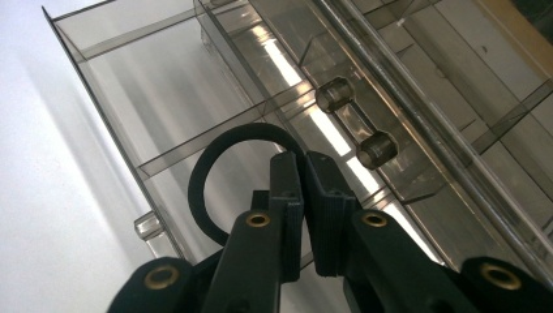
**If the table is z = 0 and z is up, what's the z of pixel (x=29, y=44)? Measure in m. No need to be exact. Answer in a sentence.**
Its height is 0.00 m.

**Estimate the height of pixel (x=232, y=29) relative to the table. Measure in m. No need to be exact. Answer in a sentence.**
Its height is 0.03 m.

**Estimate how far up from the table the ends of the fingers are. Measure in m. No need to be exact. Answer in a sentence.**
I'd estimate 0.06 m.

